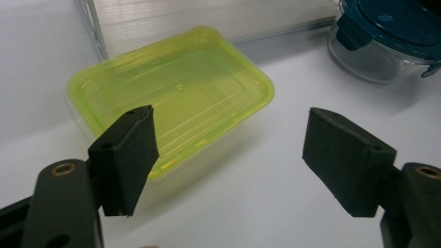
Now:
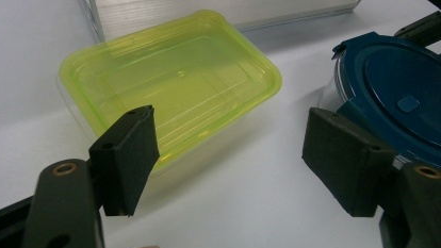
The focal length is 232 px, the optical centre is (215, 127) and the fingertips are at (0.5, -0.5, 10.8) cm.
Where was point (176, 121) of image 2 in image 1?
[176, 132]
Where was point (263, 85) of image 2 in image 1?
[258, 95]
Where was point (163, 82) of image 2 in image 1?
[163, 95]
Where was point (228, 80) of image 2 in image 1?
[224, 91]
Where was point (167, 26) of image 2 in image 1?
[166, 42]
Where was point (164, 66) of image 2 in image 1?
[164, 80]
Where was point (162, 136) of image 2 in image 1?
[163, 146]
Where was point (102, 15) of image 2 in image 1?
[105, 33]
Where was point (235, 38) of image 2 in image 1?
[230, 52]
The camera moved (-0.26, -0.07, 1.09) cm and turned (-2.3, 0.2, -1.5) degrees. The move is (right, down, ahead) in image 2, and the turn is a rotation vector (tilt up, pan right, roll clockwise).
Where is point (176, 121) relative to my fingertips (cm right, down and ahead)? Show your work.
Same point in image 1: (176, 132)
Lens distortion: small
Corrected for the turn = (176, 132) rotated by (2.3, -0.2, 1.5) degrees = (175, 122)
Shift in x = 175 - 176 = -1 px, too small to triangulate
Depth: about 16.0 cm
Right of the camera = (x - centre x) * depth / focal length = (176 - 215) * 16.0 / 232 = -2.7 cm
Down from the camera = (y - centre y) * depth / focal length = (121 - 127) * 16.0 / 232 = -0.4 cm
From the fingertips = (right, down, depth) - fingertips = (-2.7, -0.4, 16.0) - (0.5, -0.5, 10.8) = (-3.2, 0.1, 5.2) cm
Would closing now pinch that exact spot? no
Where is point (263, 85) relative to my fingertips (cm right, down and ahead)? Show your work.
Same point in image 1: (258, 95)
Lens distortion: small
Corrected for the turn = (258, 95) rotated by (2.3, -0.2, 1.5) degrees = (258, 87)
Shift in x = 258 - 263 = -5 px, too small to triangulate
Depth: about 19.2 cm
Right of the camera = (x - centre x) * depth / focal length = (263 - 215) * 19.2 / 232 = 4.0 cm
Down from the camera = (y - centre y) * depth / focal length = (85 - 127) * 19.2 / 232 = -3.5 cm
From the fingertips = (right, down, depth) - fingertips = (4.0, -3.5, 19.2) - (0.5, -0.5, 10.8) = (3.5, -3.0, 8.4) cm
Would closing now pinch that exact spot? no
